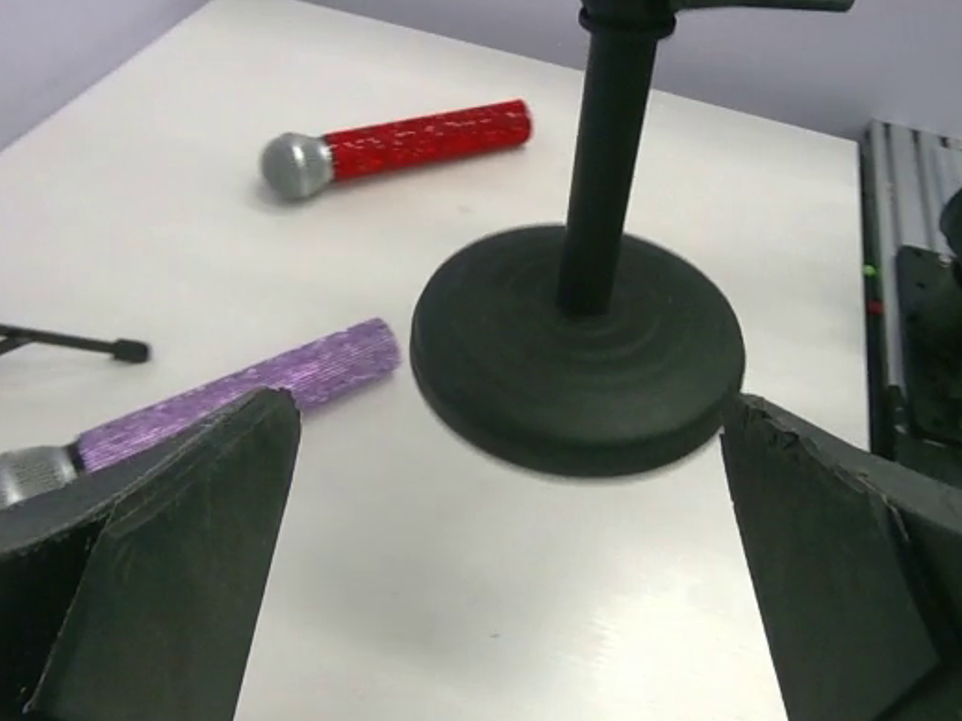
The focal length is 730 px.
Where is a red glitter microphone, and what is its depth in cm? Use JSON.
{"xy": [299, 165], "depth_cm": 54.9}
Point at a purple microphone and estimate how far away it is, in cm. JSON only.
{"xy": [332, 366], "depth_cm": 44.1}
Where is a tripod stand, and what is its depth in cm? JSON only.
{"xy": [12, 338], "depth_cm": 42.3}
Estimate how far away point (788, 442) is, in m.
0.115
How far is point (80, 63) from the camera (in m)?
0.660
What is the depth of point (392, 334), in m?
0.462
